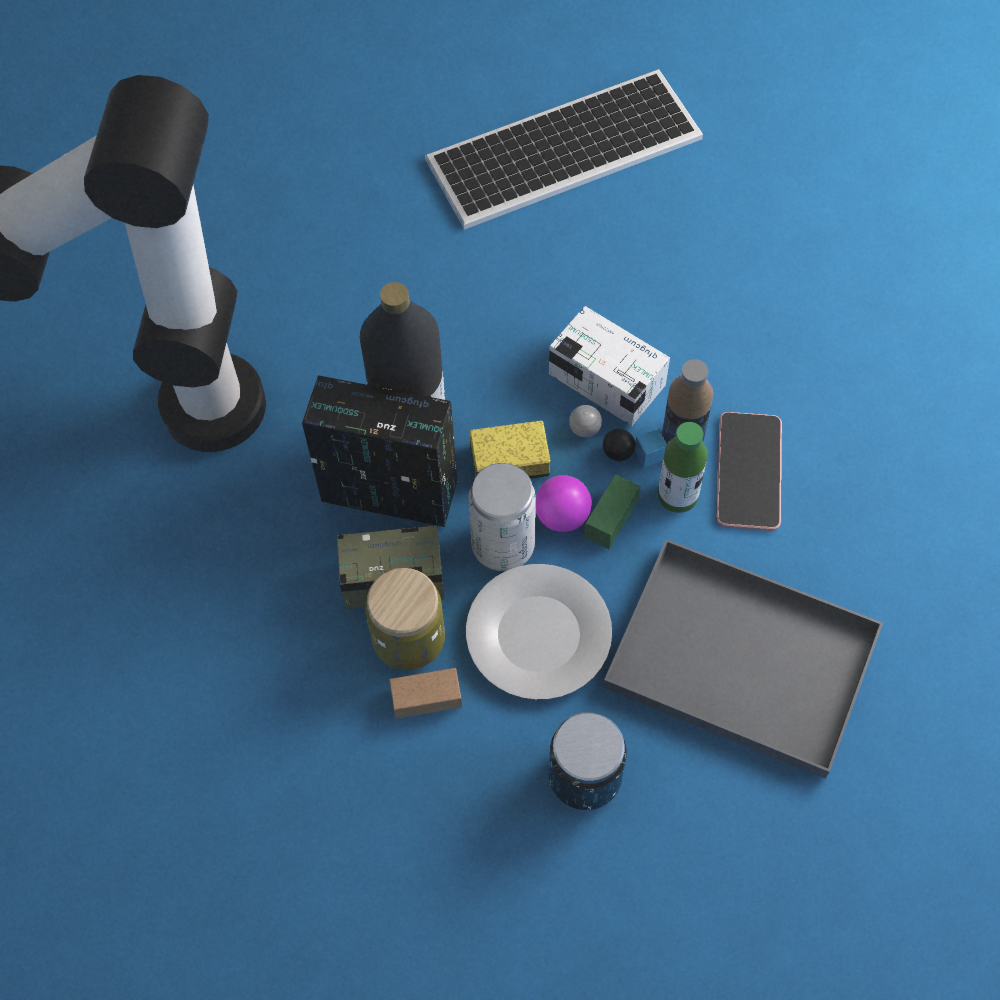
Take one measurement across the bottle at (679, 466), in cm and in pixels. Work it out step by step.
Physical size ≈ 4.7 cm
Opposite edges: (663, 463), (703, 471)
Apparent size = √((703 − 663)² + (471 − 463)²) = 41 px
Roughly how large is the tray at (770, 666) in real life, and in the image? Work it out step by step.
Physical size ≈ 26.7 cm
Opposite edges: (634, 612), (854, 700)
Apparent size = √((854 − 634)² + (700 − 612)²) = 237 px
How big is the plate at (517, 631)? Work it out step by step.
Physical size ≈ 16.6 cm
Opposite edges: (466, 631), (611, 631)
Apparent size = 611 − 466 = 145 px
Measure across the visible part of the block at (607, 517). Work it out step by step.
Physical size ≈ 8.4 cm
Opposite edges: (594, 541), (630, 481)
Apparent size = √((630 − 594)² + (541 − 481)²) = 70 px
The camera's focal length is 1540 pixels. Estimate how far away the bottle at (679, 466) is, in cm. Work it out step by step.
Distance = focal length × physical size ÷ apparent size = 1540 × 4.7 ÷ 41 = 176.5 cm
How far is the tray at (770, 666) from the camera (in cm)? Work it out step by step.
Distance = focal length × physical size ÷ apparent size = 1540 × 26.7 ÷ 237 = 173.5 cm
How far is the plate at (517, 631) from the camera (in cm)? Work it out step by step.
Distance = focal length × physical size ÷ apparent size = 1540 × 16.6 ÷ 145 = 176.3 cm
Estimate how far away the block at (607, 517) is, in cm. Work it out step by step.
Distance = focal length × physical size ÷ apparent size = 1540 × 8.4 ÷ 70 = 184.8 cm
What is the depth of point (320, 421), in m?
1.701
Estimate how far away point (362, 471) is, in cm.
177.1
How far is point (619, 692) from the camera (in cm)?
174.7
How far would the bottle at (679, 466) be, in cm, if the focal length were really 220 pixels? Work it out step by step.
Distance = focal length × physical size ÷ apparent size = 220 × 4.7 ÷ 41 = 25.2 cm
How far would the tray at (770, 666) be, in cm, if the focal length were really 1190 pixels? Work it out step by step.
Distance = focal length × physical size ÷ apparent size = 1190 × 26.7 ÷ 237 = 134.1 cm
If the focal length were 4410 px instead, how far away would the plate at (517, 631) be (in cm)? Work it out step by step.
Distance = focal length × physical size ÷ apparent size = 4410 × 16.6 ÷ 145 = 504.9 cm
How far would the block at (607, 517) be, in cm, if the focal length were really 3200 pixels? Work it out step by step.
Distance = focal length × physical size ÷ apparent size = 3200 × 8.4 ÷ 70 = 384.0 cm
